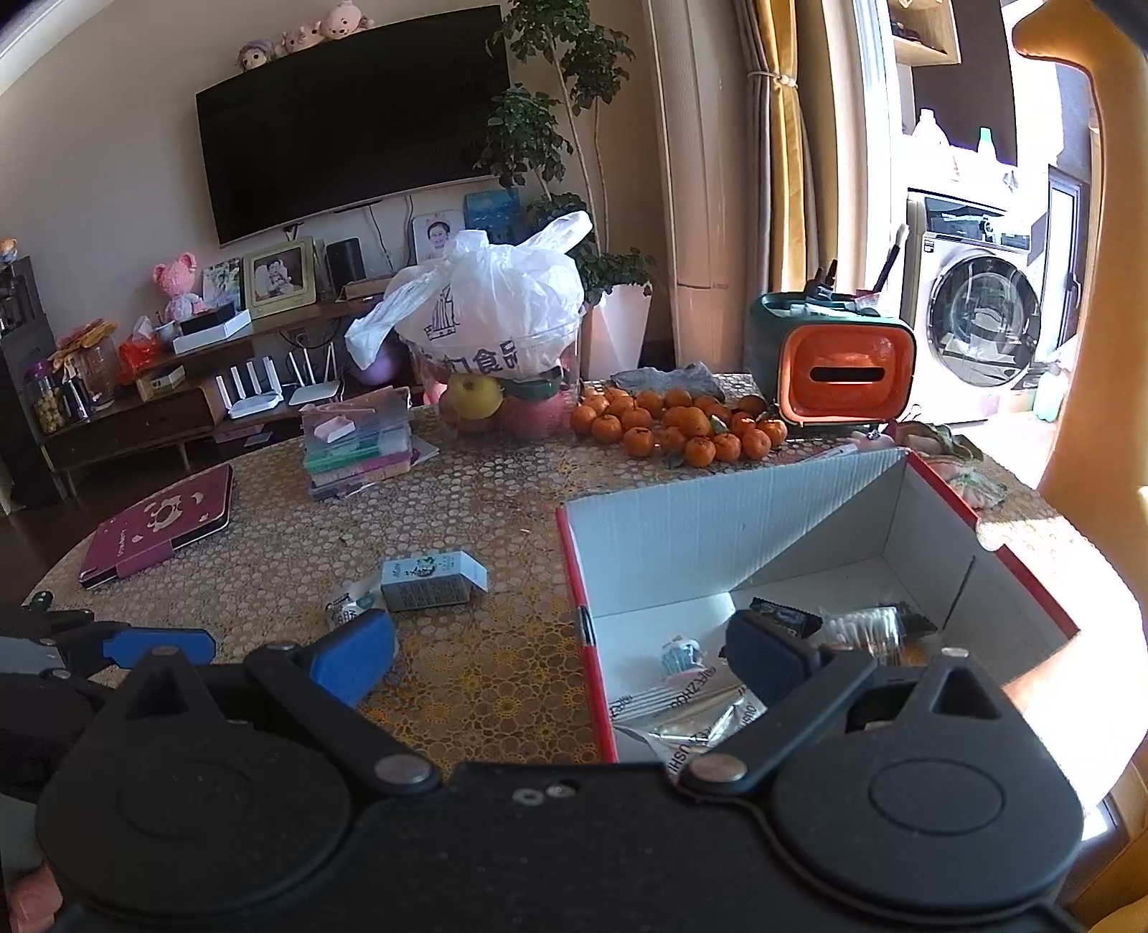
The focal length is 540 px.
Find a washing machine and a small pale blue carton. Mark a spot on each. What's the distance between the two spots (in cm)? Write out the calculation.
Washing machine: pixel (970, 303), depth ≈ 133.5 cm
Small pale blue carton: pixel (428, 581), depth ≈ 41.1 cm
Gap across the image ≈ 163.9 cm
Depth gap = 133.5 − 41.1 = 92.4 cm
Total distance = √(gap across the image² + depth gap²) = √(163.9² + 92.4²) = 188.2 cm
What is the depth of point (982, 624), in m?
0.272
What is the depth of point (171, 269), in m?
1.611
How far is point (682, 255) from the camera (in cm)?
158.9
